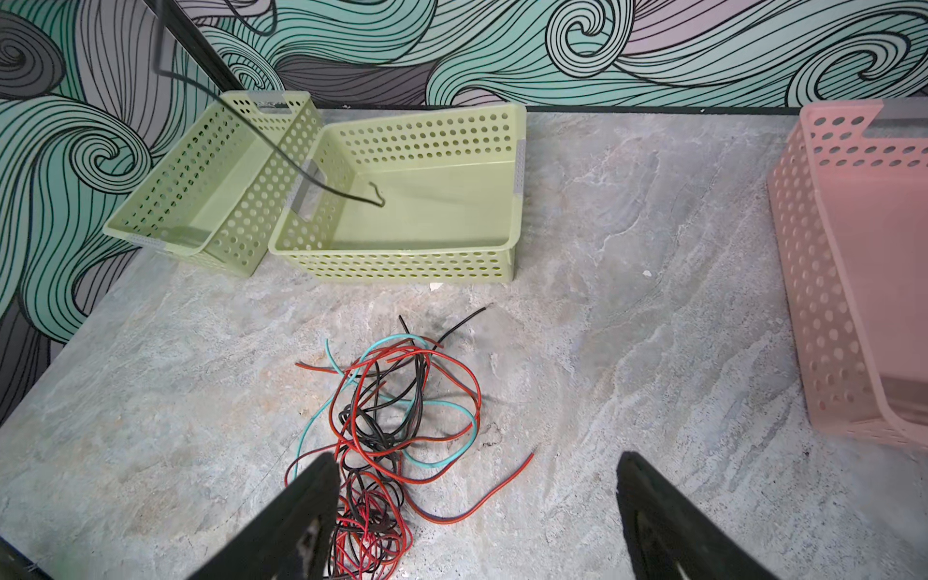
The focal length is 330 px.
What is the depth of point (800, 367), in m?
0.297
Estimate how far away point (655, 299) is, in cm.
35.6
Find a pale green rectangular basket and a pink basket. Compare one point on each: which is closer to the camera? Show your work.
Pale green rectangular basket: at (442, 162), depth ≈ 50.1 cm
Pink basket: at (848, 202), depth ≈ 34.6 cm
Compare the depths: 34.6 < 50.1
Closer to the camera: pink basket
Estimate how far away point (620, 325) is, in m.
0.351
